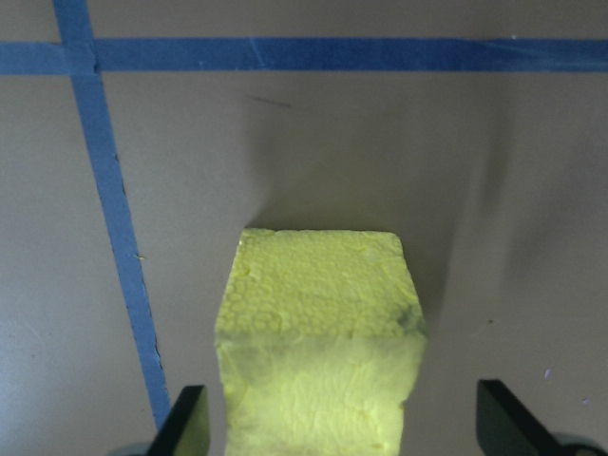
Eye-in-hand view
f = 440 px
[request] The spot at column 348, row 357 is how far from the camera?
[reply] 12.2 cm
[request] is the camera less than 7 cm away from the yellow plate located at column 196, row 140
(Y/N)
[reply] I can't answer that: there isn't a yellow plate in the photo.
